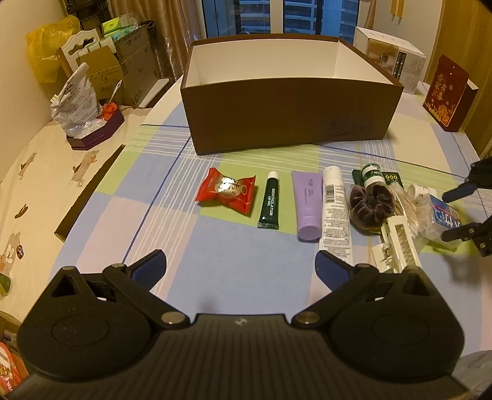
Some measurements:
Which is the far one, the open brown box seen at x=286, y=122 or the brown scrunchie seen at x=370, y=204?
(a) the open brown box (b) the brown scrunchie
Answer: a
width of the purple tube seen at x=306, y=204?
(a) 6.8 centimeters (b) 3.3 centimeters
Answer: b
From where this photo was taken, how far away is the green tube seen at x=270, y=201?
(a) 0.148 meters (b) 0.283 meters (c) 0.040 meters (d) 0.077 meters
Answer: b
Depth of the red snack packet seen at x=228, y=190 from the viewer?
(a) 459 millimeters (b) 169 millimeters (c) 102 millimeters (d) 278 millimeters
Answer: d
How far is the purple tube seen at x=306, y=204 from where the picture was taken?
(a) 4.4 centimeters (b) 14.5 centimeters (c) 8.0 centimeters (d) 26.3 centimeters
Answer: d
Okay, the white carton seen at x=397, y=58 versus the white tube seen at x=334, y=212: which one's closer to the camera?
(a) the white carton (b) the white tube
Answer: b
